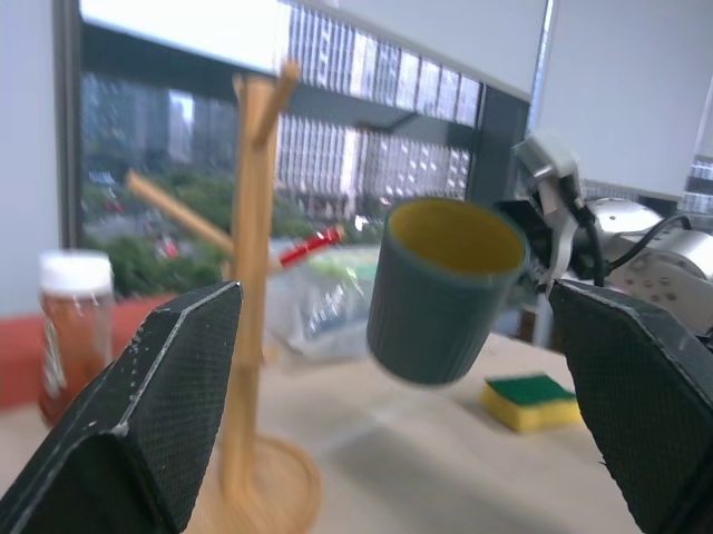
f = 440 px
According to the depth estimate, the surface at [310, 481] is thirteen inches from the camera.
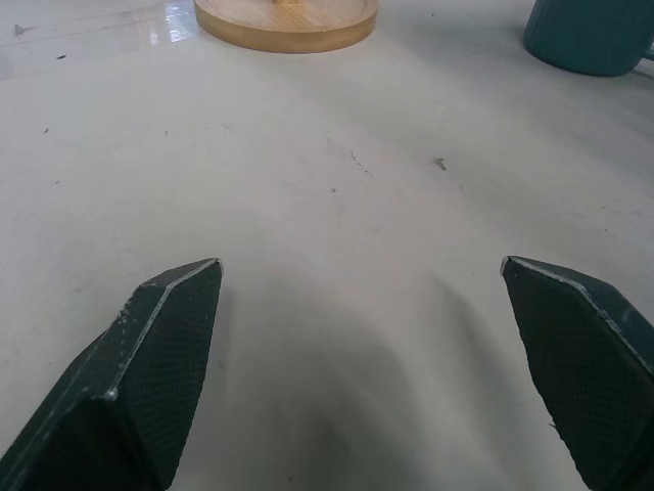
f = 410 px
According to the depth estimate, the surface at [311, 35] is ten inches from the camera.
